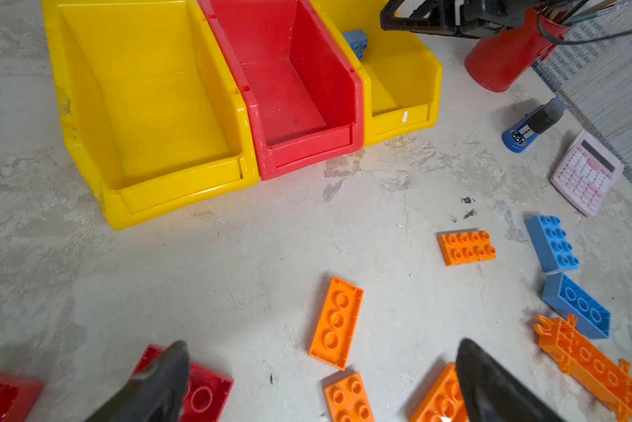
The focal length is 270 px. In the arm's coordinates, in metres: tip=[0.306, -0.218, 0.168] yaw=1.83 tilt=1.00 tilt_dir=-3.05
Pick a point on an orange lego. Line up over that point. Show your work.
Orange lego: pixel (330, 346)
Where the gripper would land: (272, 358)
Error right in the picture ≈ 0.046 m
Error up in the picture ≈ 0.007 m
Picture right, in the arm's axes = (cos(yaw), sin(yaw)) = (cos(1.83), sin(1.83)) = (-0.256, 0.967)
Picture up, in the arm's axes = (-sin(yaw), cos(yaw)) = (-0.967, -0.256)
Move = error right × picture right + error up × picture up = 0.046 × (-0.256, 0.967) + 0.007 × (-0.967, -0.256) = (-0.019, 0.043) m
New position = tip + move = (0.306, -0.218) + (-0.019, 0.043) = (0.287, -0.175) m
Distance to move = √((-0.019)² + 0.043²) = 0.047 m
Lined up before the move (within 0.02 m)? 0.047 ≥ 0.02, so no
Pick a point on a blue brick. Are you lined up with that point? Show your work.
Blue brick: pixel (566, 296)
Where the gripper would land: (272, 358)
Error right in the picture ≈ 0.314 m
Error up in the picture ≈ 0.053 m
Picture right, in the arm's axes = (cos(yaw), sin(yaw)) = (cos(1.83), sin(1.83)) = (-0.256, 0.967)
Picture up, in the arm's axes = (-sin(yaw), cos(yaw)) = (-0.967, -0.256)
Move = error right × picture right + error up × picture up = 0.314 × (-0.256, 0.967) + 0.053 × (-0.967, -0.256) = (-0.132, 0.290) m
New position = tip + move = (0.306, -0.218) + (-0.132, 0.290) = (0.174, 0.072) m
Distance to move = √((-0.132)² + 0.290²) = 0.319 m
Lined up (within 0.02 m)? 0.319 ≥ 0.02, so no
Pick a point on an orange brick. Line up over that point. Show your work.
Orange brick: pixel (352, 418)
Where the gripper would land: (272, 358)
Error right in the picture ≈ 0.063 m
Error up in the picture ≈ -0.038 m
Picture right, in the arm's axes = (cos(yaw), sin(yaw)) = (cos(1.83), sin(1.83)) = (-0.256, 0.967)
Picture up, in the arm's axes = (-sin(yaw), cos(yaw)) = (-0.967, -0.256)
Move = error right × picture right + error up × picture up = 0.063 × (-0.256, 0.967) + (-0.038) × (-0.967, -0.256) = (0.021, 0.071) m
New position = tip + move = (0.306, -0.218) + (0.021, 0.071) = (0.327, -0.147) m
Distance to move = √(0.021² + 0.071²) = 0.074 m
Lined up before the move (within 0.02 m)? 0.074 ≥ 0.02, so no
